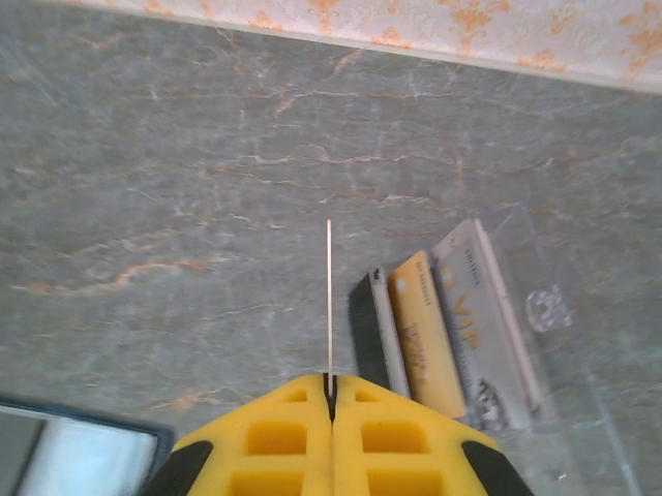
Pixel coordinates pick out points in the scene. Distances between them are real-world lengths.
distance between point (247, 367) and point (444, 281) = 0.150 meters
distance between point (206, 36) and point (448, 34) = 0.248 meters
distance between point (289, 135) and point (24, 259) = 0.249 meters
depth at point (289, 135) = 0.356 meters
depth reading for point (247, 367) = 0.279 meters
